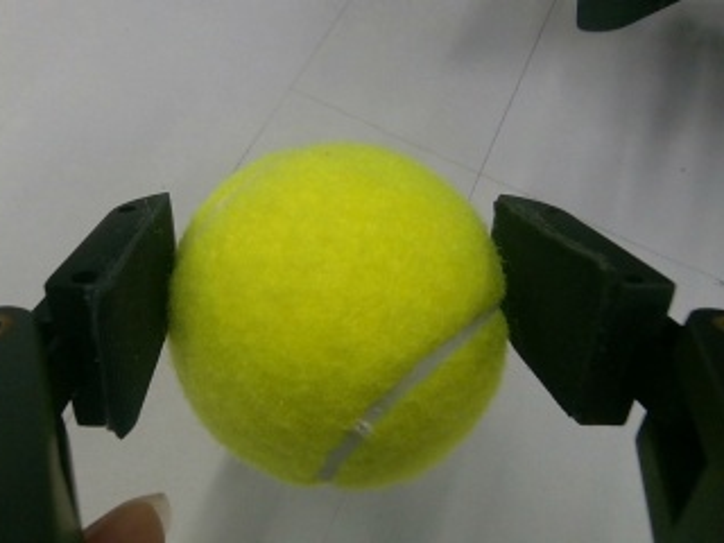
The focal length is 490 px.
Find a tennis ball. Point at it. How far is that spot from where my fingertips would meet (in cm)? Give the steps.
Where the fingertips would meet: pixel (322, 250), depth ≈ 10.8 cm
Tennis ball: pixel (338, 329), depth ≈ 6.5 cm
Forward = object depth − fingertip depth = 6.5 − 10.8 = -4.3 cm
Right of the fingertips ≈ 0.0 cm
Down from the fingertips ≈ 1.2 cm
Distance = √(forward² + right² + down²) = √((-4.3)² + 0.0² + 1.2²) = 4.5 cm
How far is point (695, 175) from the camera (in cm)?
21.9
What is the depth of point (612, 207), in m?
0.210
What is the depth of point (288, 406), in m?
0.067
